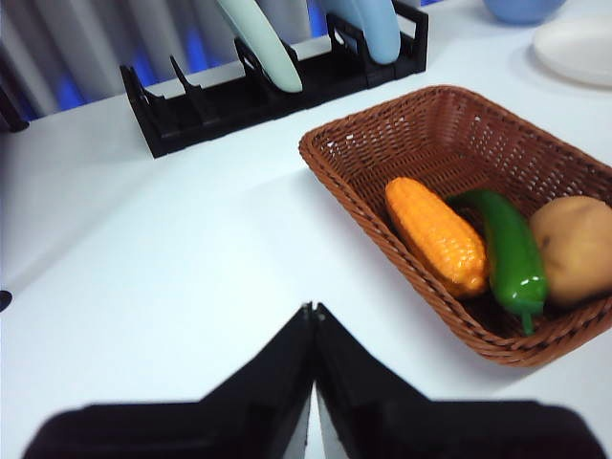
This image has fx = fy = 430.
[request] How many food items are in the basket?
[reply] There are three food items in the basket.
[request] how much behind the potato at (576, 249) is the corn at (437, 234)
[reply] The corn at (437, 234) is 0.045 meters farther back.
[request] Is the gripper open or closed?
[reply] The gripper looks closed, with its fingertips together.
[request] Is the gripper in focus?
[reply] No, the gripper at the bottom edge looks blurry.
